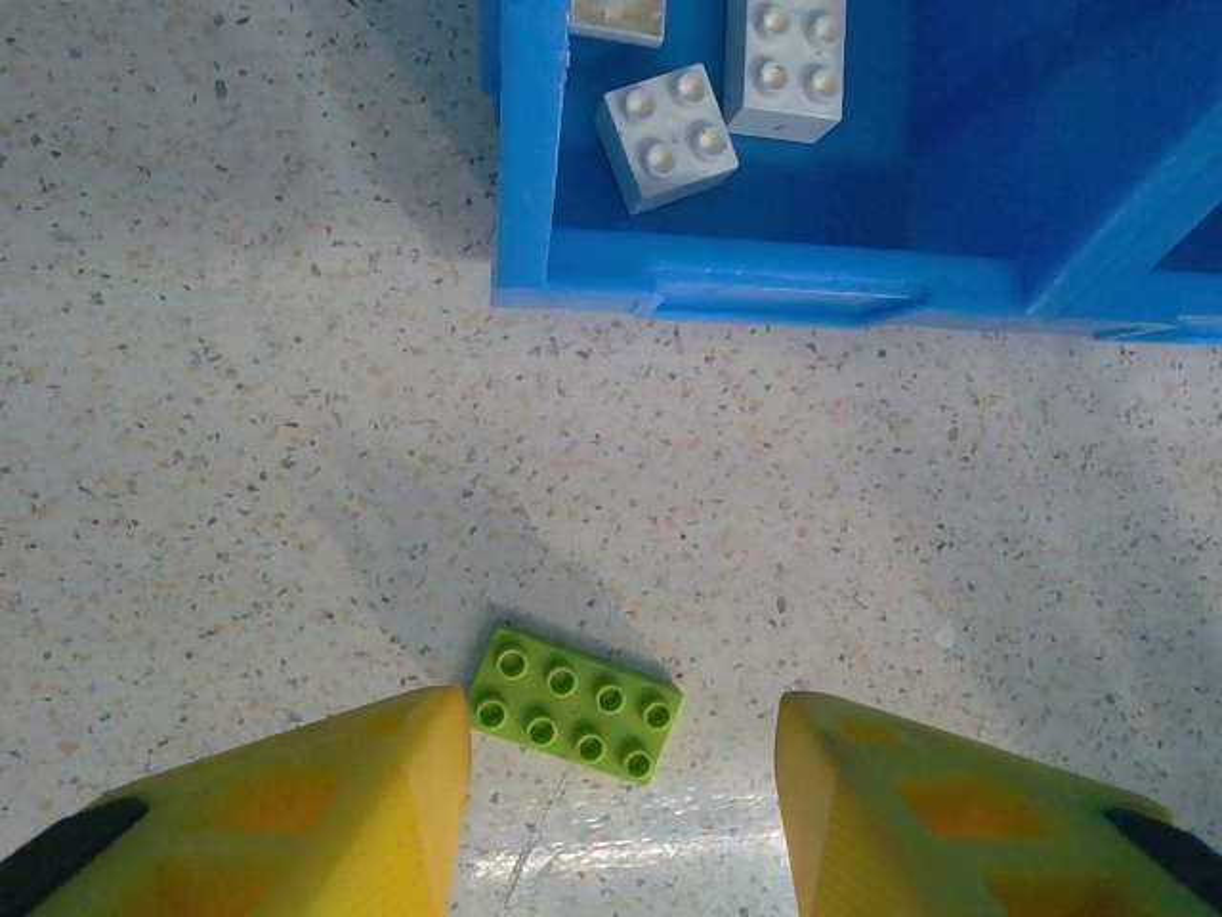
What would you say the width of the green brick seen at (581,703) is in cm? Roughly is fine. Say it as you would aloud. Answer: Three centimetres.
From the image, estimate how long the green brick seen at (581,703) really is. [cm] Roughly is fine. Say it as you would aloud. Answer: Six centimetres.
